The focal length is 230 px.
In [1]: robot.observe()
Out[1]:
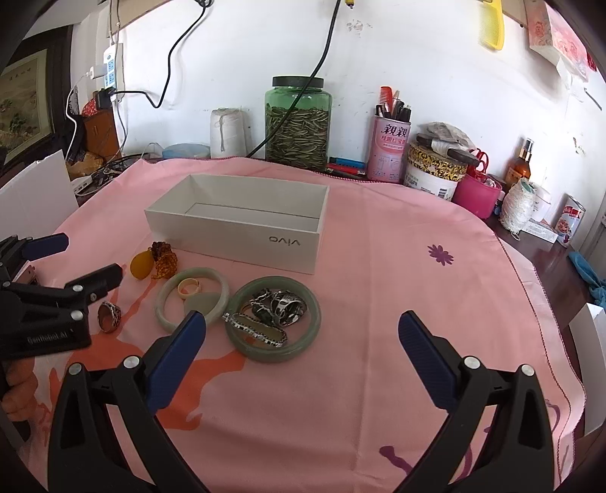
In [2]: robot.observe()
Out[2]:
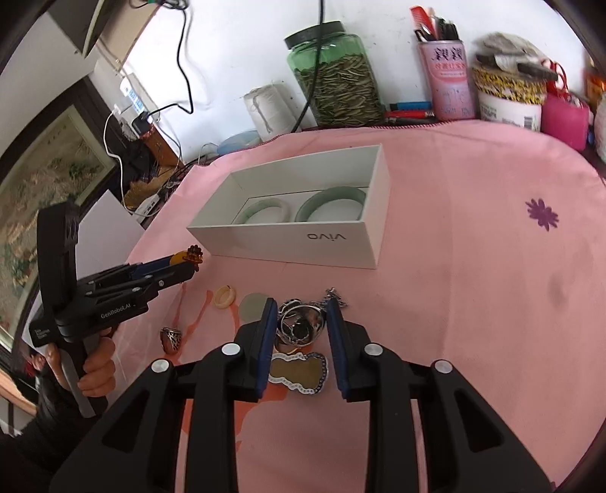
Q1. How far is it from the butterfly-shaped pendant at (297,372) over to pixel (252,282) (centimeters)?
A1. 9.5 centimetres

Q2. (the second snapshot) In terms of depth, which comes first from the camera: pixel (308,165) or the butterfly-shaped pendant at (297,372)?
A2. the butterfly-shaped pendant at (297,372)

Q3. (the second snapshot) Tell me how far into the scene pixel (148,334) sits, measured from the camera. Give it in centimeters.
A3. 21.5 centimetres

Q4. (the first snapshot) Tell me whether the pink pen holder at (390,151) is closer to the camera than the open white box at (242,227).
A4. nope

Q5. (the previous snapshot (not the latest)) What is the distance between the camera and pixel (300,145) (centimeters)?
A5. 34.5 centimetres

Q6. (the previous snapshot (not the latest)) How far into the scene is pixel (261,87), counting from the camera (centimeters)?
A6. 36.8 centimetres

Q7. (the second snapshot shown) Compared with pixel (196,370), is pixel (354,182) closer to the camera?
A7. nope

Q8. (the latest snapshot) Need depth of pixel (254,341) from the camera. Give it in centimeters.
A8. 8.2 centimetres

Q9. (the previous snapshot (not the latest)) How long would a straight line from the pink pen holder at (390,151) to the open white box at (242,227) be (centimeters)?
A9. 27.6 centimetres

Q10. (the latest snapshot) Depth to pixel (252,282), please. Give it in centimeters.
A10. 19.9 centimetres

